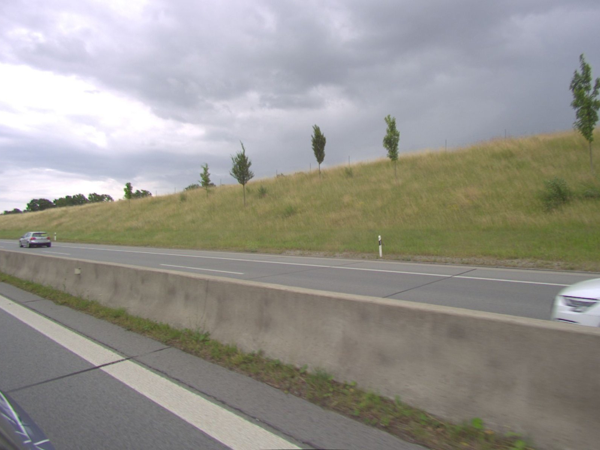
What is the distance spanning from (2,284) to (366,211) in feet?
68.9

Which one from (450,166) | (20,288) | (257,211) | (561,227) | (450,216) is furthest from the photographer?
(257,211)

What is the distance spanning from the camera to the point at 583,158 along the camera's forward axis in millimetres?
23840

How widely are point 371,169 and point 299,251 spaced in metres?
17.2

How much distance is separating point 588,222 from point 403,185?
48.4 feet

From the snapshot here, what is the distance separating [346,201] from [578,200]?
1552cm

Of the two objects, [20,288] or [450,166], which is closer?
[20,288]

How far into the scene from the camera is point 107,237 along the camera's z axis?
4620cm

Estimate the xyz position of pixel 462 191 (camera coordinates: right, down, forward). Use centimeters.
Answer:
(1099, -222, 2500)

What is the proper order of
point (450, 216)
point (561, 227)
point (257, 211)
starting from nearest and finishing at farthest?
point (561, 227), point (450, 216), point (257, 211)

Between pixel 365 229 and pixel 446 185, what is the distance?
306 inches

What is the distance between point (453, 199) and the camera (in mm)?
23504

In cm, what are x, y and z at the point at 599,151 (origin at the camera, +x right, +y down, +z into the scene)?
(1941, -464, 2382)

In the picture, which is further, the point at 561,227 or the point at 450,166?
the point at 450,166

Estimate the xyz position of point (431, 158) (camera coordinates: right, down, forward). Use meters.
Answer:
(11.98, -5.93, 33.85)

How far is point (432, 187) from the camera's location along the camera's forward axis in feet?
90.2

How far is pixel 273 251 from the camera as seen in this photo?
998 inches

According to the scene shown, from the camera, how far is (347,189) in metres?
34.1

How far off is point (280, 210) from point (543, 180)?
20.3 meters

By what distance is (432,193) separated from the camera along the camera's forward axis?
26532mm

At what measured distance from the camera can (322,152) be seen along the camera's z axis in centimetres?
3935

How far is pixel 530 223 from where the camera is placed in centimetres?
1797

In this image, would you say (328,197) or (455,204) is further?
(328,197)
